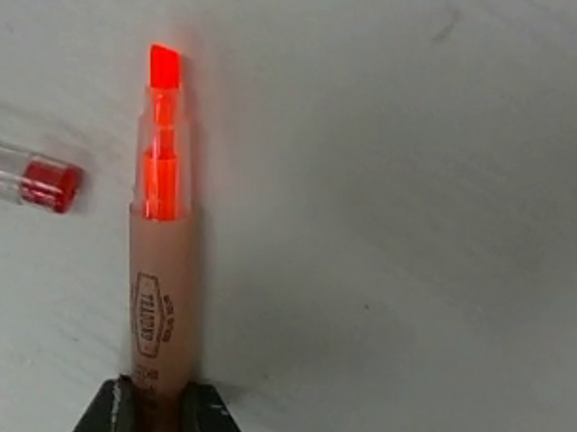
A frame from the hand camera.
How far back from the lens is the spot at pixel (444, 257) (m)?
Answer:
roughly 0.126 m
Please tell me the depth of the spot at pixel (338, 189) as seen from the camera. [m]
Answer:
roughly 0.123 m
what is distance of the spot at pixel (360, 31) to the camera
[m]
Answer:
roughly 0.112 m
Estimate the camera's range to the spot at pixel (318, 164). [m]
Answer:
roughly 0.121 m
Tell me how far into the scene the spot at pixel (311, 276) sits, measured from the camera. [m]
Answer:
roughly 0.130 m
From this vantage point, how far off is the spot at pixel (63, 235) (m)?
Answer:
roughly 0.131 m
